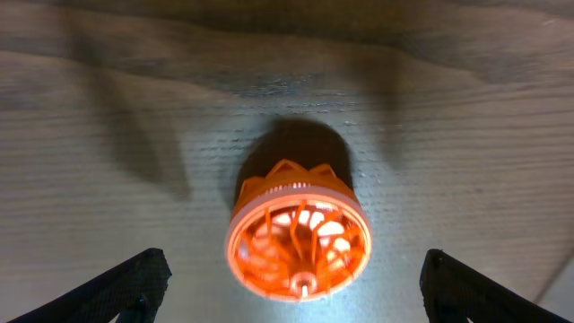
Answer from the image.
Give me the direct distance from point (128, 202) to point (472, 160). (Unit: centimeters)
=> 13.7
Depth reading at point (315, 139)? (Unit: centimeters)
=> 10.6
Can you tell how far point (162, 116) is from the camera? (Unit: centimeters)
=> 9.7
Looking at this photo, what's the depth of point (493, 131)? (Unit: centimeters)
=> 11.0
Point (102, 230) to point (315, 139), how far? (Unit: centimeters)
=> 9.4
